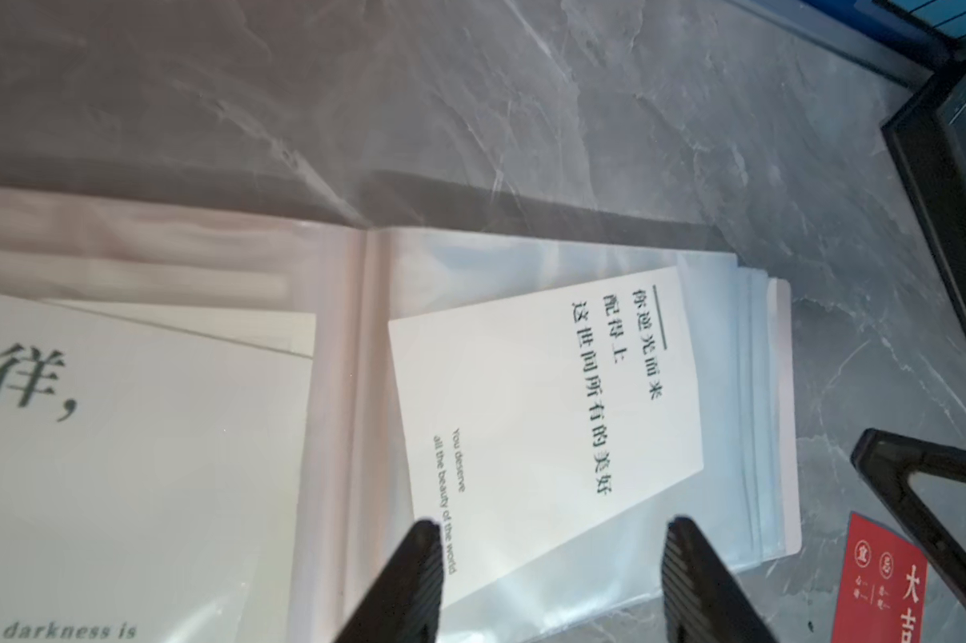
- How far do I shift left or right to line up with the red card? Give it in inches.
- From here, 8.0 inches right.
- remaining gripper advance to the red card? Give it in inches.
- Around 5.6 inches forward.
